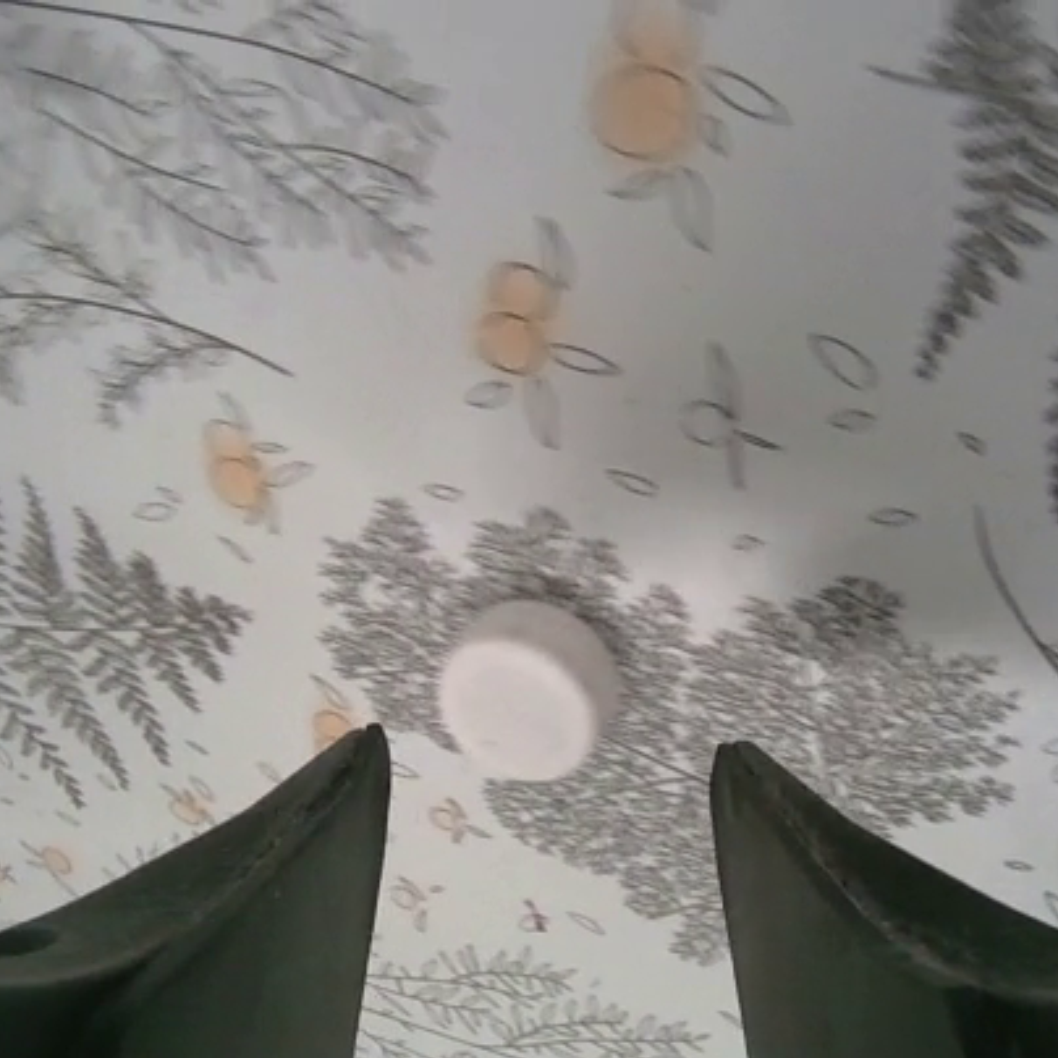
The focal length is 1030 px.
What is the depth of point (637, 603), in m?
0.168
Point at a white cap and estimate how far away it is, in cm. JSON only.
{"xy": [530, 687], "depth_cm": 17.9}
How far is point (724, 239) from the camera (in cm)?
13.6
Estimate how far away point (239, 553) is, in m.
0.192
